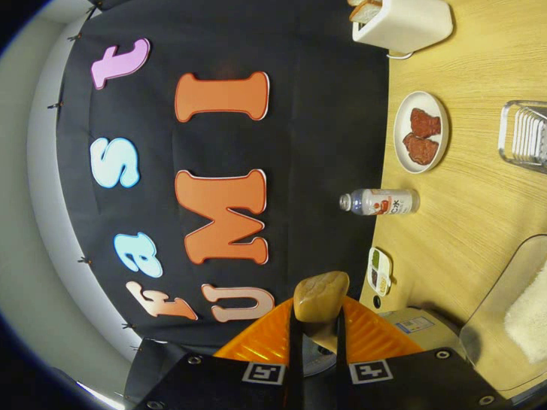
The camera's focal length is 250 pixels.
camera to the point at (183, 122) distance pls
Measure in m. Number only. 0.658
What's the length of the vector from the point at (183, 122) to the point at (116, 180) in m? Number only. 0.347
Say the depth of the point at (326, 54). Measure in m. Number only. 0.579
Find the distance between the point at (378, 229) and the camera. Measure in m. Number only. 0.748
